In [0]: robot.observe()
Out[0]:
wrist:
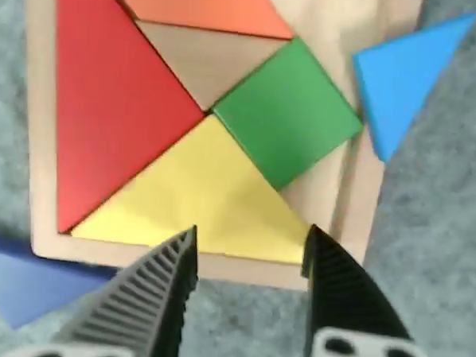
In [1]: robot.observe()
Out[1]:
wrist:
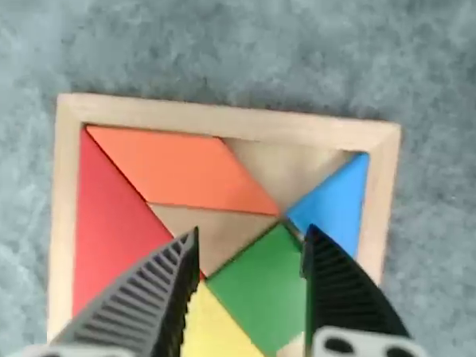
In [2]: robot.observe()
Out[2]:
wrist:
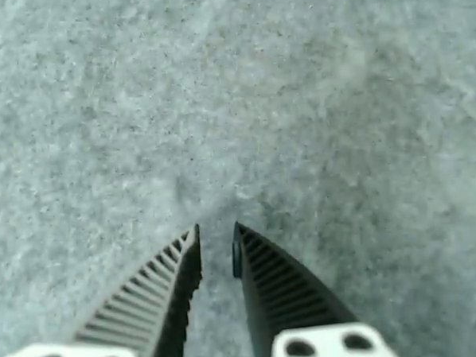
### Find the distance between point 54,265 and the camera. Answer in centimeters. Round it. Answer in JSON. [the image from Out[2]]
{"value_cm": 15}

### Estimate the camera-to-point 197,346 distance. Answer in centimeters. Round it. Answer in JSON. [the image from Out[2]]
{"value_cm": 14}

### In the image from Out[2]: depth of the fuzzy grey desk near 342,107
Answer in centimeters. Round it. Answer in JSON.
{"value_cm": 16}

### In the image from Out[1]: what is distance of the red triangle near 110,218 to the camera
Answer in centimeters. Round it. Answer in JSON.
{"value_cm": 15}

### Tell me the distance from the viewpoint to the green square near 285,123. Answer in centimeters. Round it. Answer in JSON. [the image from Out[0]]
{"value_cm": 12}

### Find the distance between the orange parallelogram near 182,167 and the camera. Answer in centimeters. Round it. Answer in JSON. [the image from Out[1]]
{"value_cm": 14}

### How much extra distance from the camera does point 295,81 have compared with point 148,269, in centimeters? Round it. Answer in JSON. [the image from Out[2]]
{"value_cm": 6}

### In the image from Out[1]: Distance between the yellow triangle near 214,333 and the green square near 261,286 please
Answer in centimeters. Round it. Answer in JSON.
{"value_cm": 3}

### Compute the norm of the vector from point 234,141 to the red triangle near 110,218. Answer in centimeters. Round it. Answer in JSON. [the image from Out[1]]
{"value_cm": 6}

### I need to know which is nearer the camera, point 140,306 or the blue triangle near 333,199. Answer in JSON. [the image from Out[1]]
{"value": "point 140,306"}

